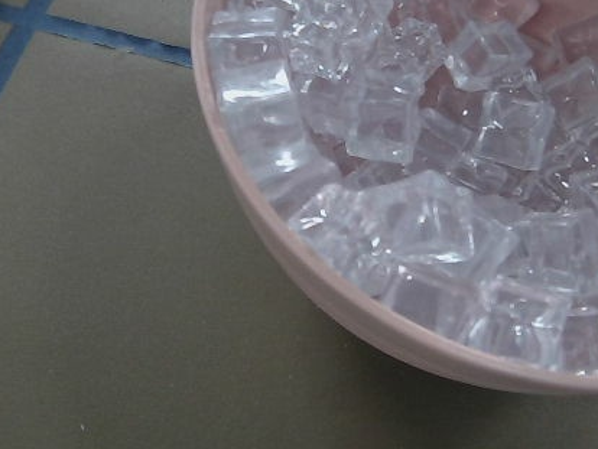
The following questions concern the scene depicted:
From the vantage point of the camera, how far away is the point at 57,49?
0.29 meters

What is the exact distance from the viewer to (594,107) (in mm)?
248

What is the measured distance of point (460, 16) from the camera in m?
0.26

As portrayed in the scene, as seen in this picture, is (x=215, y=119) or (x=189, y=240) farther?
(x=189, y=240)

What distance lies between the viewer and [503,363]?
0.513ft

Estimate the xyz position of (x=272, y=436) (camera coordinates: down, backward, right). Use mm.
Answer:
(73, -233, -9)

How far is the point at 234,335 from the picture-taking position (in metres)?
0.25

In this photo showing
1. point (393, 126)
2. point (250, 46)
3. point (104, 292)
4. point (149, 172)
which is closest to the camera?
point (250, 46)

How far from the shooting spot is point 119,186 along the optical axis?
0.882 feet

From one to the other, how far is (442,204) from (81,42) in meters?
0.19

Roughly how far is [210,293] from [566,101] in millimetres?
155

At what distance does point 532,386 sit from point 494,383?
1.1cm

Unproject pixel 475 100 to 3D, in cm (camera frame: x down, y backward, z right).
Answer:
(-4.8, -25.7, 6.9)

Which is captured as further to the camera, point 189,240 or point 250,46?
point 189,240

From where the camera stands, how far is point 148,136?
28.0cm

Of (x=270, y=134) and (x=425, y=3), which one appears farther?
(x=425, y=3)

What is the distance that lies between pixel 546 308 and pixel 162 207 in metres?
0.15

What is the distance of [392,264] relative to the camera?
175mm

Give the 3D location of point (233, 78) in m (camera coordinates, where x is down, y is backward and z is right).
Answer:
(-0.040, -0.186, -0.018)

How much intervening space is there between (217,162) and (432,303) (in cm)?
13.3

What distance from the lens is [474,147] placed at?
250 mm

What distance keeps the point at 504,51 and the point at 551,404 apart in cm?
13.5

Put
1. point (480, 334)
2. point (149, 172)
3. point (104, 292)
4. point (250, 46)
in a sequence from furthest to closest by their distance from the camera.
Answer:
point (149, 172) → point (104, 292) → point (250, 46) → point (480, 334)
